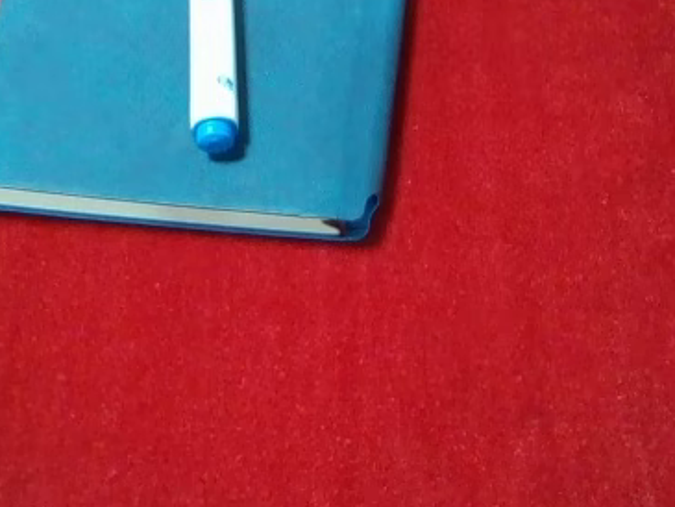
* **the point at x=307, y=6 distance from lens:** 41.7 cm.
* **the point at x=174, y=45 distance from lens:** 40.6 cm.
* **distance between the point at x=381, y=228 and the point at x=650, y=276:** 9.0 cm.
